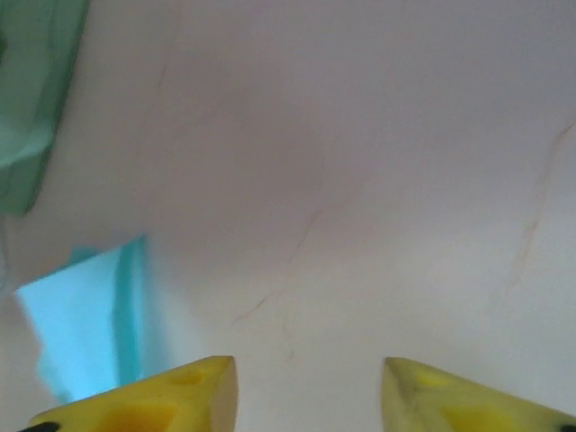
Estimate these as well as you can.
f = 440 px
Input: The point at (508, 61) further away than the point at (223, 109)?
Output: no
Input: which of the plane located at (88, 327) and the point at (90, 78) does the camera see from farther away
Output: point at (90, 78)
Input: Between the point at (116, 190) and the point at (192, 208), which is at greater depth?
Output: point at (116, 190)
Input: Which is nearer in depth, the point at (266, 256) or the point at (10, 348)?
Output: point at (266, 256)
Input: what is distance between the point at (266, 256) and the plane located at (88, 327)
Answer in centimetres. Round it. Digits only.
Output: 14
